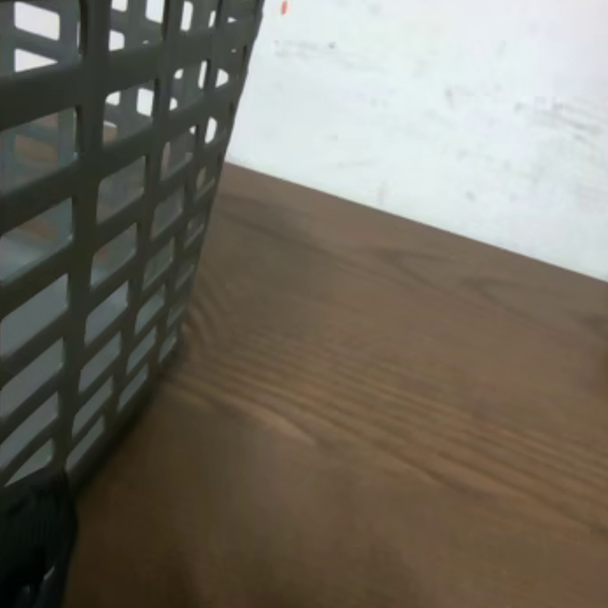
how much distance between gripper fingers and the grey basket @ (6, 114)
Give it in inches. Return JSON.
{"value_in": 3.7}
